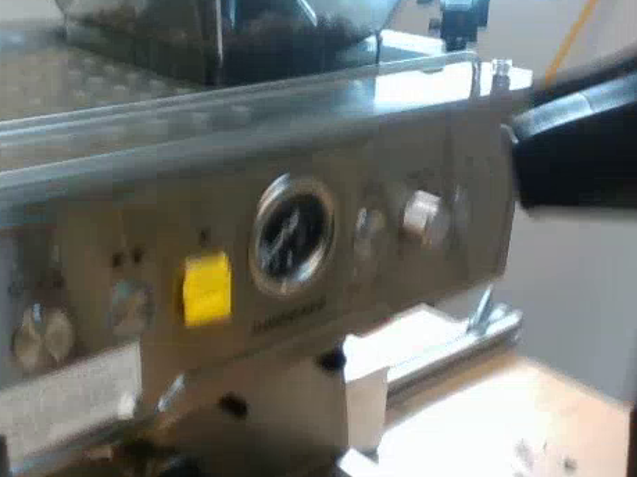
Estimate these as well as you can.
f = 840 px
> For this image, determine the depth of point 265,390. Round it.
The camera is 48 cm from point 265,390.
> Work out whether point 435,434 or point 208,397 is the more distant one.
It's point 435,434.
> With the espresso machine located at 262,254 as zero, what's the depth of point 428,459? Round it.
Around 35 cm deeper.
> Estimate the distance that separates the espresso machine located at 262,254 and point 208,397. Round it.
Best guess: 6 cm.
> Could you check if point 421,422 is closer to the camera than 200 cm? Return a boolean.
True
